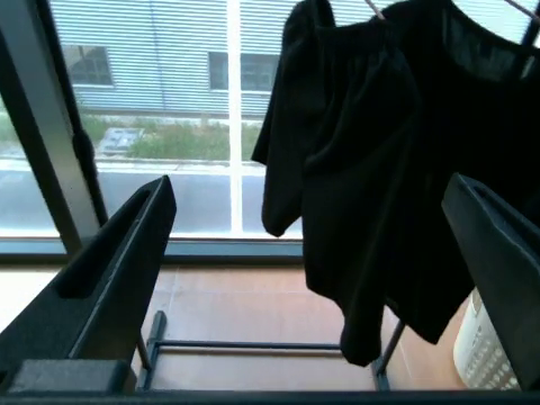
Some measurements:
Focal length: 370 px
What depth would a depth sensor at the camera report for point (x=115, y=134)? 4.1 ft
What depth would a depth sensor at the camera report for point (x=41, y=240)? 5.3 ft
What depth would a depth sensor at the camera report for point (x=458, y=59)? 1.5 ft
What depth would a depth sensor at the camera report for point (x=30, y=260)? 5.1 ft
What depth would a depth sensor at the camera report for point (x=105, y=33)? 3.4 ft
What depth would a depth sensor at the camera report for point (x=158, y=59)? 3.5 ft
Is point (x=204, y=162) more distant from the camera than 2 ft? yes
